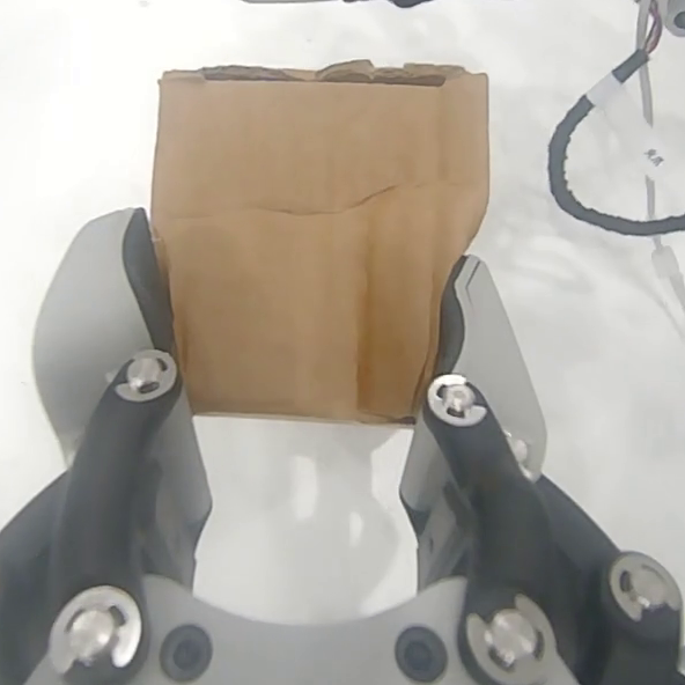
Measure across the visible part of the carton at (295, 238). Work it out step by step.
Real size ~ 7.0 cm
Opposite edges: (152, 231), (467, 247)
Apparent size = sqrt((467 - 152)**2 + (247 - 231)**2) = 315 px
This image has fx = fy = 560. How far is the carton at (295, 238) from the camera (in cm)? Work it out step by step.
Distance from the camera = focal length * real size / apparent size = 560 * 7.0 / 315 = 12.4 cm
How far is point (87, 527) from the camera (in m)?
0.07
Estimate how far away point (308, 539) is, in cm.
22.3
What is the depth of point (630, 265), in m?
0.27
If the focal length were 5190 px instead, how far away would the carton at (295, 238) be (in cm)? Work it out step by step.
Distance from the camera = focal length * real size / apparent size = 5190 * 7.0 / 315 = 115.3 cm
